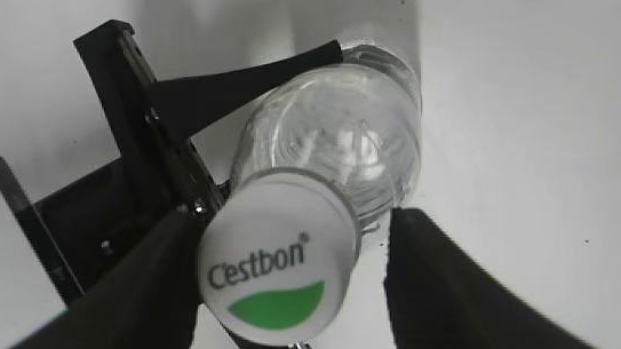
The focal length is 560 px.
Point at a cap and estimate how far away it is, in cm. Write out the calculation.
Pixel: (276, 274)
Endpoints: (247, 339), (308, 171)
Apparent size = sqrt((308 - 247)**2 + (339 - 171)**2) = 179 px
Actual size ~ 3.8 cm
Depth = focal length * actual size / apparent size = 560 * 3.8 / 179 = 11.9 cm
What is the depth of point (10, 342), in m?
0.146
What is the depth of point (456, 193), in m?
0.281
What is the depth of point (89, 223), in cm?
19.7
